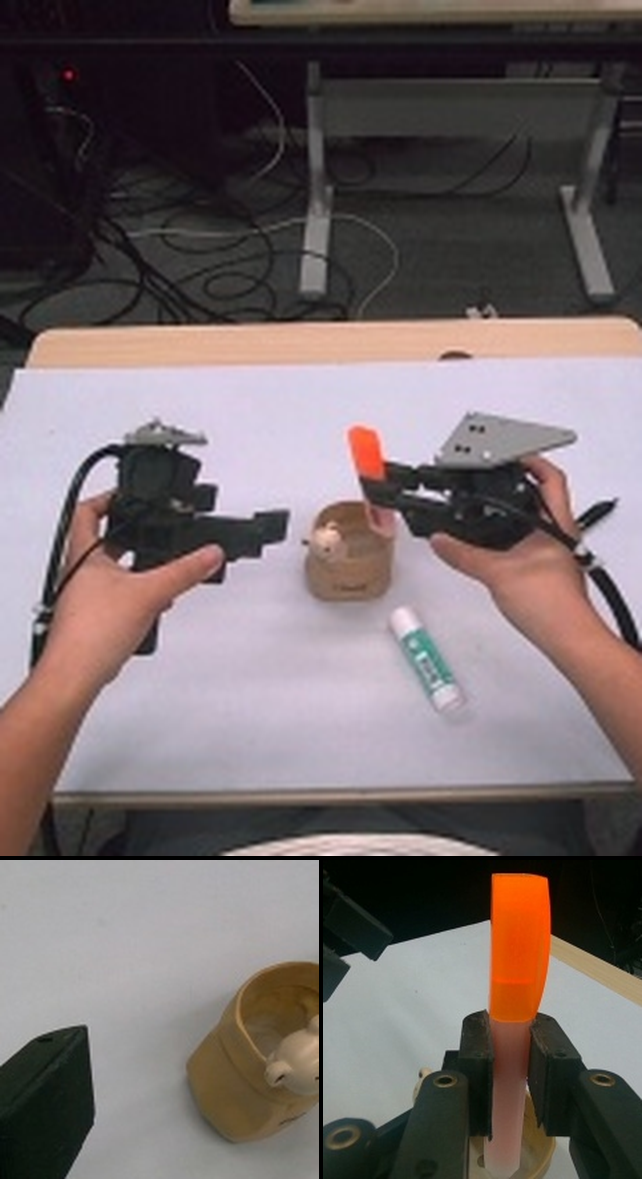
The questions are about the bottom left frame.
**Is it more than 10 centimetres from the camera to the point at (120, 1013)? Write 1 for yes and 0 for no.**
1

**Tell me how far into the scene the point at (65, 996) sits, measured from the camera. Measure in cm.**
The depth is 27.9 centimetres.

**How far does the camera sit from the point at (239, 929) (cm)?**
Somewhere near 33.3 centimetres.

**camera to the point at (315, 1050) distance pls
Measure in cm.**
Maybe 16.1 centimetres.

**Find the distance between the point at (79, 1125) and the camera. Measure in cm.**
Depth: 9.3 centimetres.

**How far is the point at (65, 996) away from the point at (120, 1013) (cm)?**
Looks like 3.5 centimetres.

